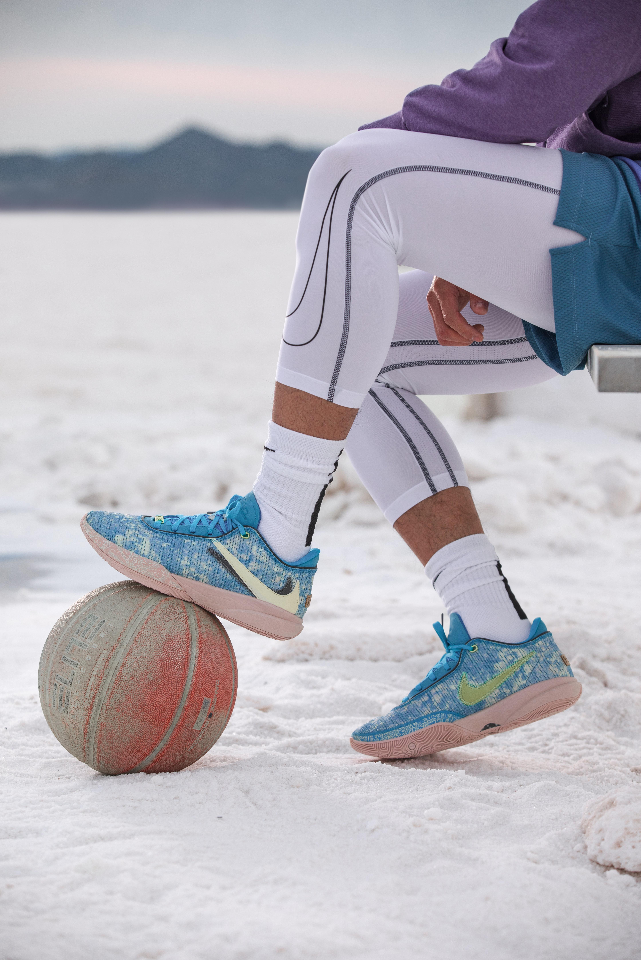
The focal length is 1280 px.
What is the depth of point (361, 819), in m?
1.482
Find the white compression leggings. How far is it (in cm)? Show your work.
Pixel: (389, 311)
Endpoints: (372, 495), (458, 138)
Span in pixels = sqrt((458 - 372)**2 + (495 - 138)**2) = 367 px
Actual span ~ 42.8 cm
Depth = focal length * actual span / span in pixels = 1280 * 42.8 / 367 = 149.3 cm
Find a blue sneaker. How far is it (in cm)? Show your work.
Pixel: (210, 564)
Endpoints: (84, 520), (310, 599)
Span in pixels = sqrt((310 - 84)**2 + (599 - 520)**2) = 239 px
Actual span ~ 29.5 cm
Depth = focal length * actual span / span in pixels = 1280 * 29.5 / 239 = 158.0 cm
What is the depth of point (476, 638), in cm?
166.0
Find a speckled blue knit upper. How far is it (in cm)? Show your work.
Pixel: (206, 554)
Endpoints: (86, 519), (311, 583)
Span in pixels = sqrt((311 - 86)**2 + (583 - 519)**2) = 234 px
Actual span ~ 28.7 cm
Depth = focal length * actual span / span in pixels = 1280 * 28.7 / 234 = 157.0 cm
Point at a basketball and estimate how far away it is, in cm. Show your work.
Pixel: (136, 680)
Endpoints: (40, 660), (235, 699)
Span in pixels = sqrt((235 - 40)**2 + (699 - 660)**2) = 199 px
Actual span ~ 24.7 cm
Depth = focal length * actual span / span in pixels = 1280 * 24.7 / 199 = 158.9 cm
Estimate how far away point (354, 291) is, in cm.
147.8
